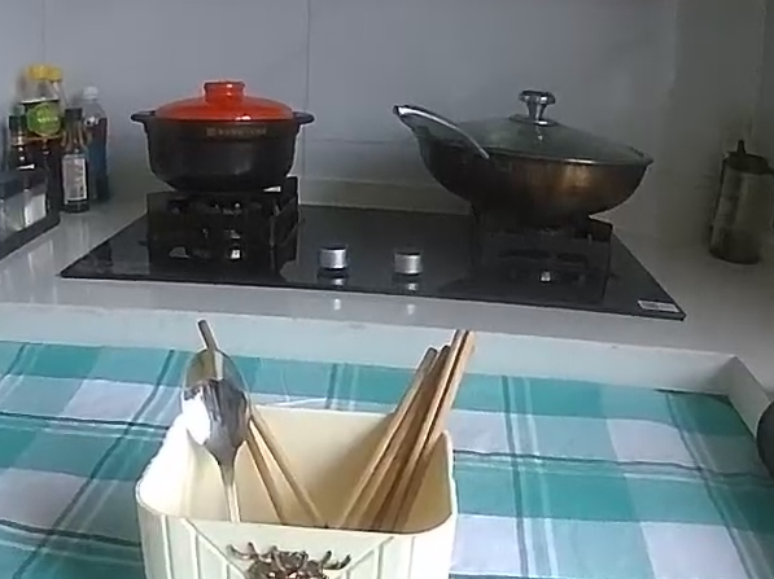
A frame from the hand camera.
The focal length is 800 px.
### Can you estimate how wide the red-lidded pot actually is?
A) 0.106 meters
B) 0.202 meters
B) 0.202 meters

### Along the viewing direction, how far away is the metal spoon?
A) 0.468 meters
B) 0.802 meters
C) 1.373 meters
A) 0.468 meters

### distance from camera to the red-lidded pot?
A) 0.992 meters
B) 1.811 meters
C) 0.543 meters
A) 0.992 meters

